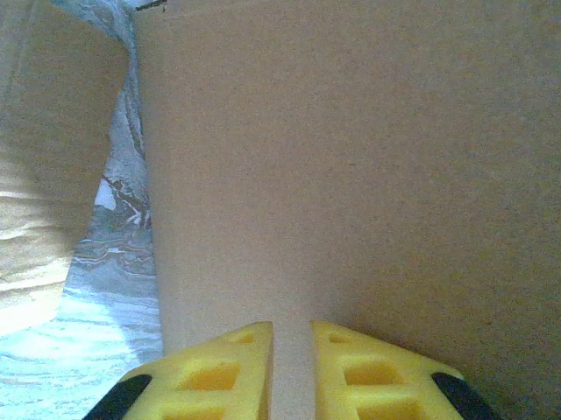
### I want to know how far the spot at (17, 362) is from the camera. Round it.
Roughly 19 centimetres.

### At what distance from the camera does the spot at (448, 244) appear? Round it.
That's 7 centimetres.

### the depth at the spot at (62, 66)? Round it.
Roughly 16 centimetres.

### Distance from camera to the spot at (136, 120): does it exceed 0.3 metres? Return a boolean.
false

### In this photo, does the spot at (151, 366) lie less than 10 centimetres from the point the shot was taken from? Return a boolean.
true

